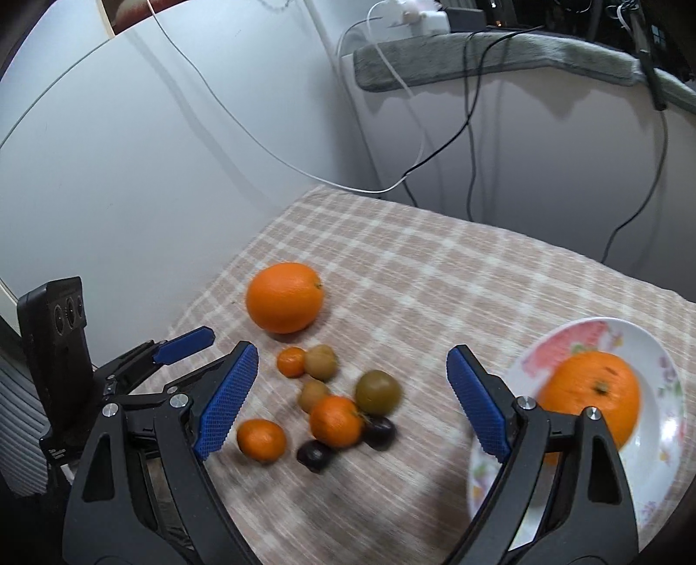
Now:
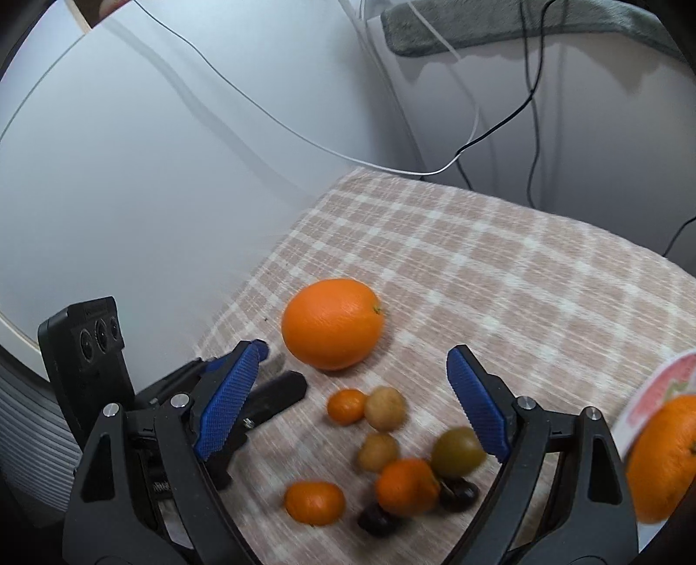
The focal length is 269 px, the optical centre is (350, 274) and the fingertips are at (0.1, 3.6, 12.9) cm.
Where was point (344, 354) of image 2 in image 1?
[291, 317]
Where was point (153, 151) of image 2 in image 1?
[154, 154]
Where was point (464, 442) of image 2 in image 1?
[381, 383]
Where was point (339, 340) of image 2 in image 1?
[288, 305]
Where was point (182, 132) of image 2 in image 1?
[179, 141]
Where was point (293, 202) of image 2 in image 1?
[263, 210]
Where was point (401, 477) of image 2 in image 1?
[332, 419]
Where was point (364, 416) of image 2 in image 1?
[304, 368]
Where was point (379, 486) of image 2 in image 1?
[312, 424]
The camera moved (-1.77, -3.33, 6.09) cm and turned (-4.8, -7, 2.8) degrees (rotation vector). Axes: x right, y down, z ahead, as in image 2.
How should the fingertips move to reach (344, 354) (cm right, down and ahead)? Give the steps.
In image 1: (291, 317)
Lens distortion: small
With the camera's turn undone = (291, 317) rotated by (4.8, 7, -2.8) degrees = (327, 295)
Disparity in y = 295 − 354 = -59 px
Pixels from centre = 295 − 274 = 21 px
Depth = (focal length × move down − pixels from centre × move ahead) ÷ disparity = (269 × (-3.33) − 21 × 6.09) ÷ (-59) = (-895.77 − 127.89) ÷ (-59) = -1023.66 ÷ (-59) = 17.4 cm
Right of the camera ≈ -0.4 cm
Down from the camera ≈ 5.3 cm
From the fingertips = (right, down, depth) − fingertips = (-0.4, 5.3, 17.4) − (0.1, 3.6, 12.9) = (-0.5, 1.7, 4.5) cm
Between the fingers? no
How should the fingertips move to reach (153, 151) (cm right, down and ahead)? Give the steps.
In image 1: (154, 154)
Lens distortion: too large to triangulate
Estimated depth ≈ 19.7 cm
Right of the camera ≈ -20.0 cm
Down from the camera ≈ -12.6 cm
From the fingertips = (right, down, depth) − fingertips = (-20.0, -12.6, 19.7) − (0.1, 3.6, 12.9) = (-20.1, -16.2, 6.8) cm
Between the fingers? no
